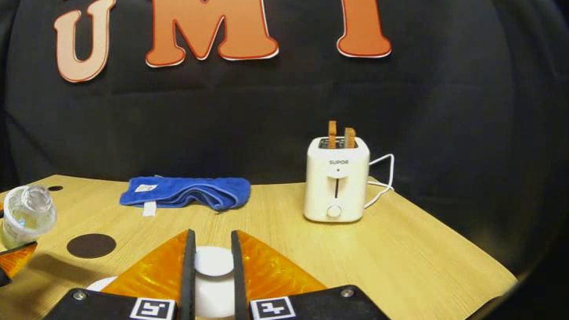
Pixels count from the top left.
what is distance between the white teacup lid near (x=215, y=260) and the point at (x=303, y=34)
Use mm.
Looks like 582 mm.

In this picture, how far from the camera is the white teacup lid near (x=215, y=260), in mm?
It's 122 mm away.

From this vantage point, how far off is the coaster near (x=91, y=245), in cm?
About 33.8 cm from the camera.

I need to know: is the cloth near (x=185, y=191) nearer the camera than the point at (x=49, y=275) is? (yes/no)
No

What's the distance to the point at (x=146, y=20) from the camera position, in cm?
Looks like 51.6 cm.

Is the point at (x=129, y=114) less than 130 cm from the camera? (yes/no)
Yes

